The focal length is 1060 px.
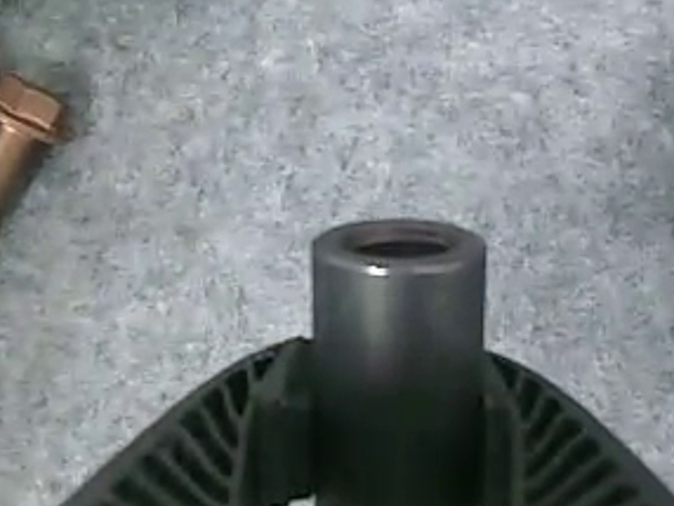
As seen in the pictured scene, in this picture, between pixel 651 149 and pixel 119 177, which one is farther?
pixel 119 177

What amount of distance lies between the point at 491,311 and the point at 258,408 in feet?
0.339

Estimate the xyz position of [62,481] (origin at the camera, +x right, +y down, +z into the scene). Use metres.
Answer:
(-0.057, 0.048, 0.234)

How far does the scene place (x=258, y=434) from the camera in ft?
0.385

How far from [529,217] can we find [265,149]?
6.0 centimetres

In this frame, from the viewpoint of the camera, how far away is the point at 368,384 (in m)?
0.116

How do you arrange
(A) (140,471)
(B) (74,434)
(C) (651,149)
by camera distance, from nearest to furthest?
(A) (140,471) < (C) (651,149) < (B) (74,434)

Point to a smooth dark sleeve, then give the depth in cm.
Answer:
(394, 333), 11.4 cm

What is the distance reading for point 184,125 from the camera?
0.238 m

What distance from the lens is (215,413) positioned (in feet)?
0.389

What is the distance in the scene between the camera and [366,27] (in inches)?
9.05

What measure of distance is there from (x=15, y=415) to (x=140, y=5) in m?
0.094

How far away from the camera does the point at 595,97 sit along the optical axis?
21.3 centimetres

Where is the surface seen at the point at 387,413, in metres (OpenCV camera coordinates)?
(0.006, 0.017, 0.117)

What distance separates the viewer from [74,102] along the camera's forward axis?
24.7 centimetres

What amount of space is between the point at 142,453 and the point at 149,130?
5.57 inches

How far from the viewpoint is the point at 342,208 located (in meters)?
0.225

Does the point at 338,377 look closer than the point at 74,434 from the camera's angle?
Yes
